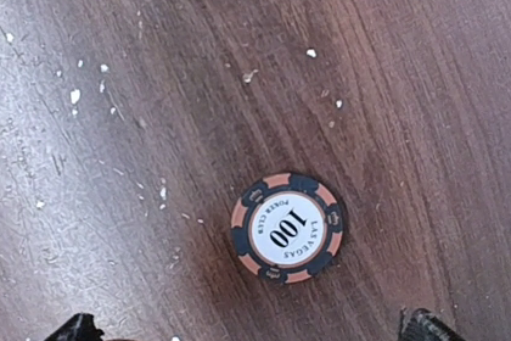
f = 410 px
Side to side, the width of the poker chip at [286, 218] is about 4.0 cm.
